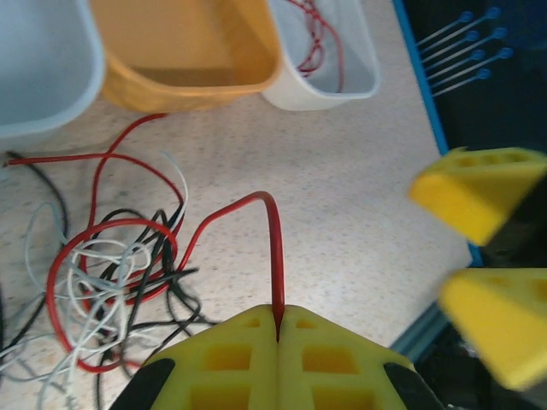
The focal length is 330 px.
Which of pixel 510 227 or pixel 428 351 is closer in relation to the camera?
pixel 510 227

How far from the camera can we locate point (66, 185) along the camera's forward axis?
227mm

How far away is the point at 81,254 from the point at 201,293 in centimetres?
9.6

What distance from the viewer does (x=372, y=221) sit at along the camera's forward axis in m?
0.444

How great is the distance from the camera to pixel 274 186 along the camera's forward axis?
0.347 meters

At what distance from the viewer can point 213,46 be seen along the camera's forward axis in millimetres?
325

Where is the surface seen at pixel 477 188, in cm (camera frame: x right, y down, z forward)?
(10.3, -0.8, 16.7)

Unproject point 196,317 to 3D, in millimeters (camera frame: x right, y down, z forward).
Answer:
(-62, 90, 264)

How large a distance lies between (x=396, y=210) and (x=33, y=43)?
1.467 feet

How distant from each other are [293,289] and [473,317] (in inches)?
9.12

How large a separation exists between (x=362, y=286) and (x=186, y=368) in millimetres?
372

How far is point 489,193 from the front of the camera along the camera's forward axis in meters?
0.167

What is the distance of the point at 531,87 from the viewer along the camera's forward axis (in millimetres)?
558

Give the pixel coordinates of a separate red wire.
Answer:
(318, 38)

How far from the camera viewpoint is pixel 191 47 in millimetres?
309

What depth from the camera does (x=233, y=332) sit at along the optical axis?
7.4 centimetres

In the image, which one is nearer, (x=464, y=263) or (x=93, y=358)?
(x=93, y=358)

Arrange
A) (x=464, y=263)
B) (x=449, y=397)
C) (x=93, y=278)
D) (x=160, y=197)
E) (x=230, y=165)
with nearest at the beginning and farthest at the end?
1. (x=93, y=278)
2. (x=160, y=197)
3. (x=230, y=165)
4. (x=449, y=397)
5. (x=464, y=263)
